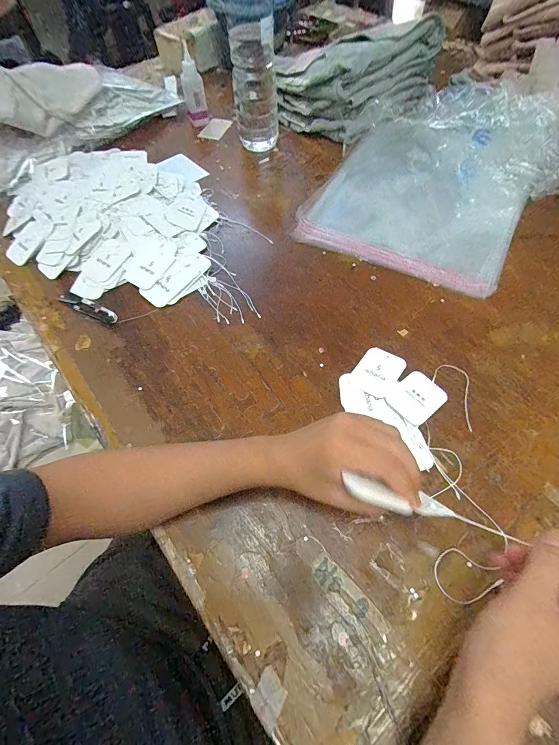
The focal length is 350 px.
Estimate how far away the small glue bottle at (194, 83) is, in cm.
71.8
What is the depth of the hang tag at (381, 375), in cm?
42.7
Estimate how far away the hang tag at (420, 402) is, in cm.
40.5
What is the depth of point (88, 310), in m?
0.494
